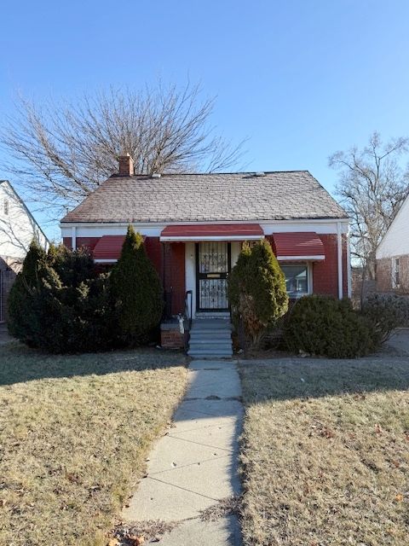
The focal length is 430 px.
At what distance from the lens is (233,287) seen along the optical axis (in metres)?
9.45

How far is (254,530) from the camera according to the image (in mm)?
2883

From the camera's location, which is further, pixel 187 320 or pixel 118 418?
pixel 187 320

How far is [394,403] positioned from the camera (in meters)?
5.60

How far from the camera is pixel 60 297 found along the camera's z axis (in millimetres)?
9383

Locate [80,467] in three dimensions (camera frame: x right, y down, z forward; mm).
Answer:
(-1100, 1721, 3816)

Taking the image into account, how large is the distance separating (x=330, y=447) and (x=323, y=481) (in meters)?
0.75

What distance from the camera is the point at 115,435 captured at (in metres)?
4.58

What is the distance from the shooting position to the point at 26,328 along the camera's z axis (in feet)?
31.7

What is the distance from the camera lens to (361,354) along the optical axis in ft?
30.5

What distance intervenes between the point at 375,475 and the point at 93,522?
91.9 inches

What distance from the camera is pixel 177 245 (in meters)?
12.3

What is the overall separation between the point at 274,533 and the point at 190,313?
909 centimetres

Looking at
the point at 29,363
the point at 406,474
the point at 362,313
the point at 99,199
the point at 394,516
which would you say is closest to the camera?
the point at 394,516

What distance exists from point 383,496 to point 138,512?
1.87m

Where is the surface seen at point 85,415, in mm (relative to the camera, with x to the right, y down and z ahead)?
(-1448, 1728, 5238)

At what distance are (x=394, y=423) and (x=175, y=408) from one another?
2.71 metres

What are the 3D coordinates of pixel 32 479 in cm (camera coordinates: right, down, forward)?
(-143, 172, 359)

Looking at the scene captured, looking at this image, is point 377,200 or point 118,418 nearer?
point 118,418

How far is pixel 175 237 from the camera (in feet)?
36.3

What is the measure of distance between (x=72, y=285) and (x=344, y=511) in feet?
25.4

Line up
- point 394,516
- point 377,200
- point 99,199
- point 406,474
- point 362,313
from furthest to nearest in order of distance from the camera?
point 377,200 → point 99,199 → point 362,313 → point 406,474 → point 394,516

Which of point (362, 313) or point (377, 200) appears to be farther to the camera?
point (377, 200)
